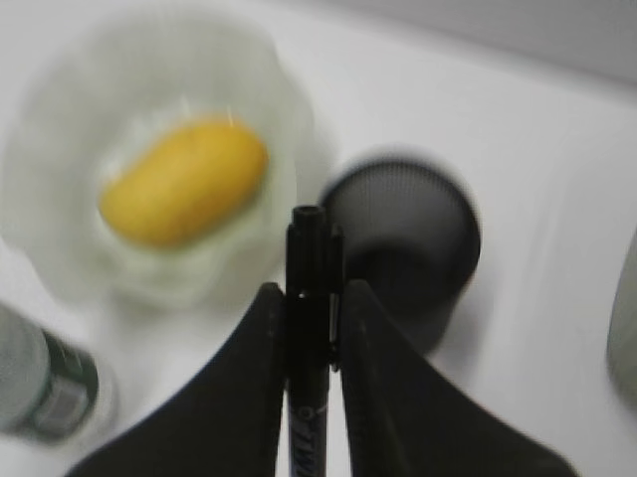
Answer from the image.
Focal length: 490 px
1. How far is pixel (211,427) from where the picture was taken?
It's 6.5 centimetres away.
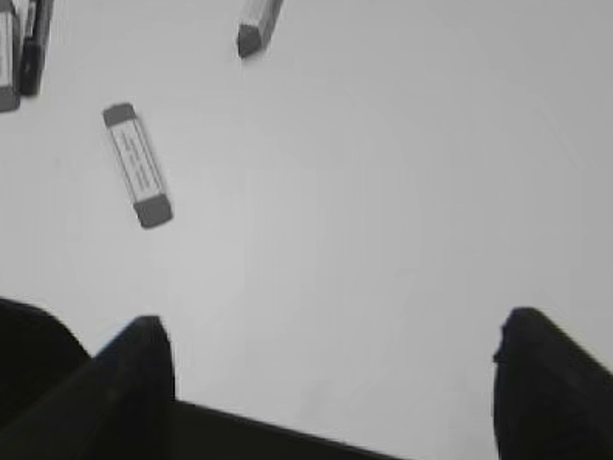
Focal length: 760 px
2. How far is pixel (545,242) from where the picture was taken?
It's 34.3 centimetres away.
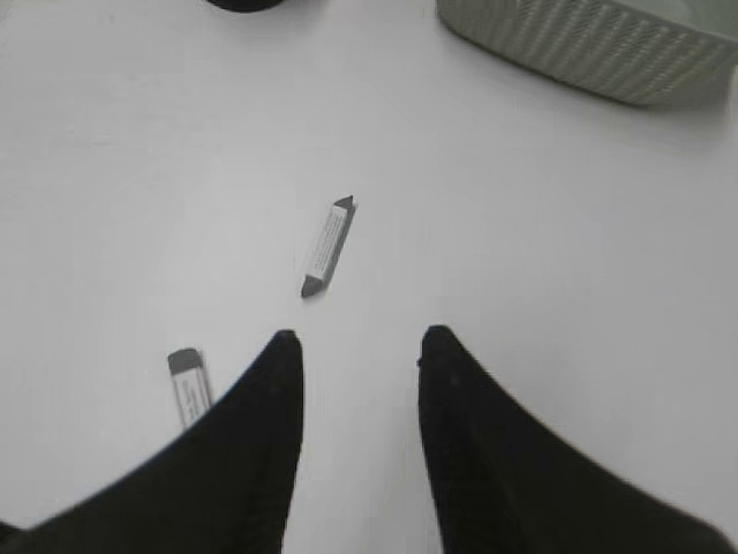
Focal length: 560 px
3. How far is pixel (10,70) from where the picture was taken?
It's 32.8 centimetres away.
